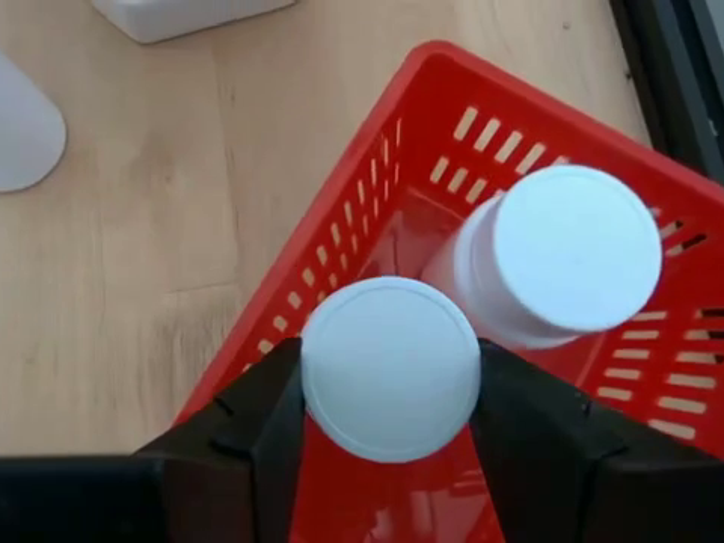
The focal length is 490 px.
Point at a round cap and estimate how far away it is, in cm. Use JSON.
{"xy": [391, 352], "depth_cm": 9.0}
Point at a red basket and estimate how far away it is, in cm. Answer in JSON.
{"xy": [500, 141], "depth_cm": 12.9}
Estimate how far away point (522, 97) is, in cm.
11.7
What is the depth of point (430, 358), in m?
0.090
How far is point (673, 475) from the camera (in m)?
0.047
